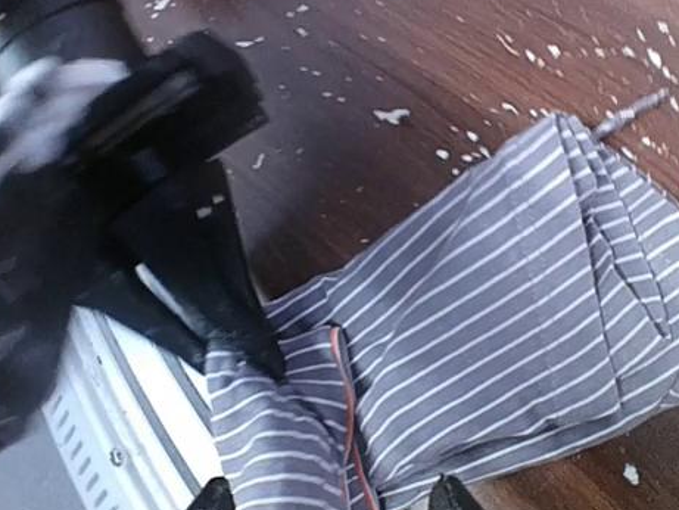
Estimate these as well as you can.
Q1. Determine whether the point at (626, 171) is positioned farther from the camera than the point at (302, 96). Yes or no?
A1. No

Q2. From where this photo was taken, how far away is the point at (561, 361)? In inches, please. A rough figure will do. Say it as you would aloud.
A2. Five inches

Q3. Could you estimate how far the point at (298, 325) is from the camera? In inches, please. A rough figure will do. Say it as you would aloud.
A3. Seven inches

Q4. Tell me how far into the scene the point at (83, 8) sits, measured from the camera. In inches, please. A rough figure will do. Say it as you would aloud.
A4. Five inches

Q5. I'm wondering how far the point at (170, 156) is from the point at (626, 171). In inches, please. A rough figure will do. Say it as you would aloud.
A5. Six inches

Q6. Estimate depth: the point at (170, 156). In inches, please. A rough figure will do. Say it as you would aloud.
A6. Five inches

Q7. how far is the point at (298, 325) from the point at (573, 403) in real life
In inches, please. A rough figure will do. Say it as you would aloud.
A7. Four inches

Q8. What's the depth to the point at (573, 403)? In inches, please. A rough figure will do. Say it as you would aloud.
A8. Five inches

